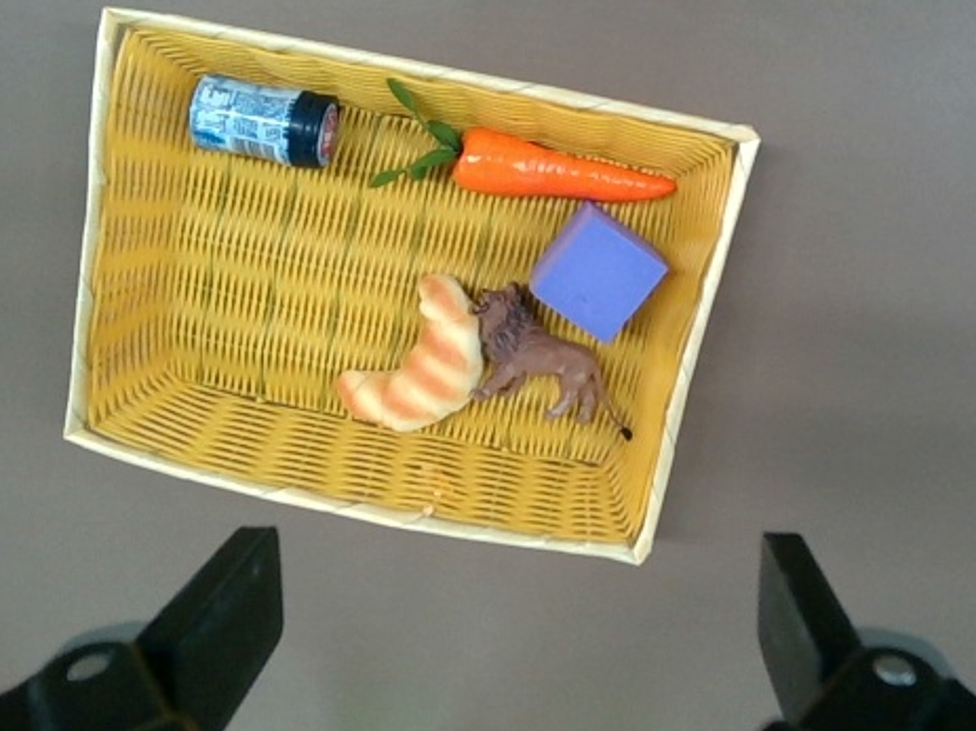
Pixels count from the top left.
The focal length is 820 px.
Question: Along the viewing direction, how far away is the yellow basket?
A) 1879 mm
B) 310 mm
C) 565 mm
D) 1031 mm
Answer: C

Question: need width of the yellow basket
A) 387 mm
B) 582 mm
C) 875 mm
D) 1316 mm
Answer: A

